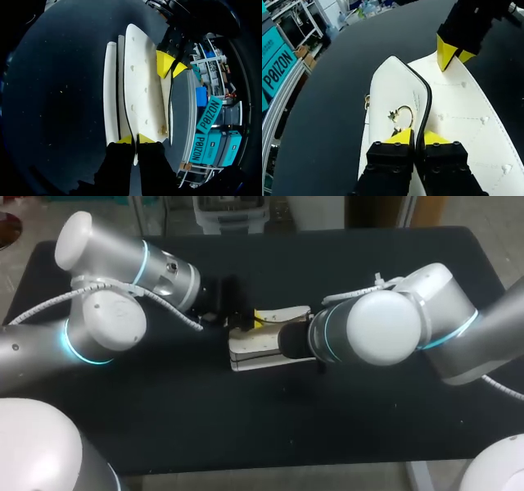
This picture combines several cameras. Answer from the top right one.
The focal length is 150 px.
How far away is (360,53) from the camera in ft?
1.317

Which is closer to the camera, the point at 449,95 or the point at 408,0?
the point at 449,95

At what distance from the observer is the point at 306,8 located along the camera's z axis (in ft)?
8.780

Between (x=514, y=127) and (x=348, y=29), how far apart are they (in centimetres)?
75.9

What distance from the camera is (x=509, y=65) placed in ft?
0.578

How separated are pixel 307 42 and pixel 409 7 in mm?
3642

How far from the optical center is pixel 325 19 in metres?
3.219

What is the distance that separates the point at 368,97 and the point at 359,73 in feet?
0.304

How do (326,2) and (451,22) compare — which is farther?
(326,2)

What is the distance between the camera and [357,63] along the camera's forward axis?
0.367m

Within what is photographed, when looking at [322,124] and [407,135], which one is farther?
[322,124]

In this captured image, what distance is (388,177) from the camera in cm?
7.2

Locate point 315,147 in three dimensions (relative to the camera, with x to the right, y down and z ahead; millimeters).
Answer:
(-155, 100, 246)

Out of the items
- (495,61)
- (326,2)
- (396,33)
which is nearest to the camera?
(495,61)

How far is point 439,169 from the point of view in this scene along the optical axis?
0.240 ft

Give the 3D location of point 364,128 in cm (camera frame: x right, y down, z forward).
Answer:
(-4.7, 4.9, 22.7)

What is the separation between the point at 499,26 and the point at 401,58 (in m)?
0.245

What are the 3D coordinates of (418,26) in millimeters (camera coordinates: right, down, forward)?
(69, -201, 367)

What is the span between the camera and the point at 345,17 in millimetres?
3677

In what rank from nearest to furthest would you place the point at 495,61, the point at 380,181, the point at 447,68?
the point at 380,181 → the point at 447,68 → the point at 495,61

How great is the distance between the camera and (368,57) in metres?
0.365

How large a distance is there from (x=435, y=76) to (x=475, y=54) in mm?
59

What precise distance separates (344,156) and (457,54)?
0.220 meters
